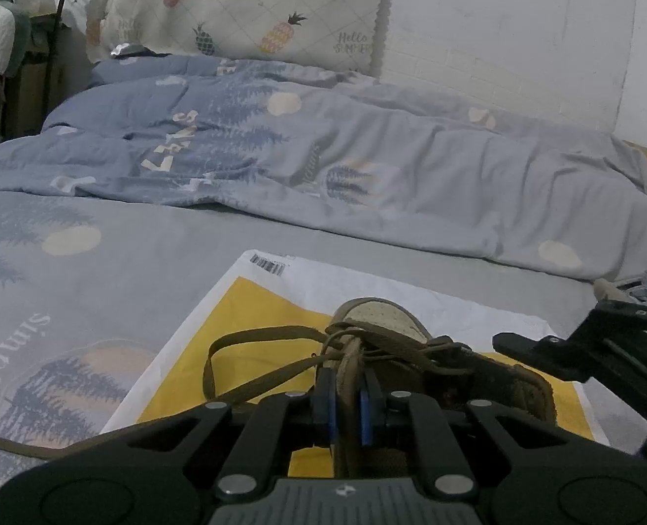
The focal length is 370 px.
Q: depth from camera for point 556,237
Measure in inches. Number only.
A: 26.6
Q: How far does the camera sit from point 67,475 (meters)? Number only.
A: 0.051
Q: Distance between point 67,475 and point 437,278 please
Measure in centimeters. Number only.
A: 46.3
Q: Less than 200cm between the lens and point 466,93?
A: Yes
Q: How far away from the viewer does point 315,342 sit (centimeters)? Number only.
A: 28.2
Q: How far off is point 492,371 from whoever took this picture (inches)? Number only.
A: 6.4
